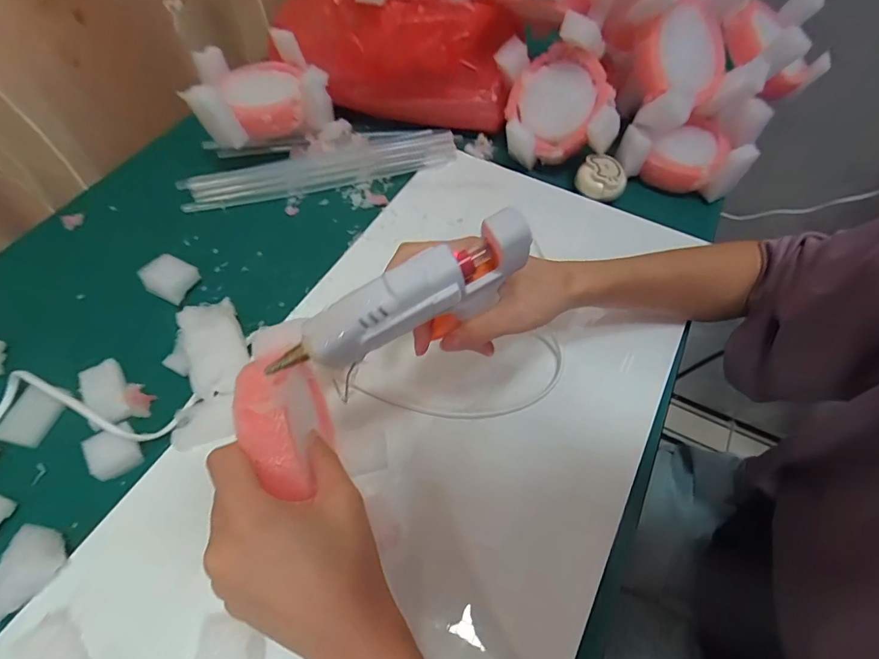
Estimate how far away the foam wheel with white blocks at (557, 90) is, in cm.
42.8
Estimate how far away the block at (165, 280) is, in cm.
36.8
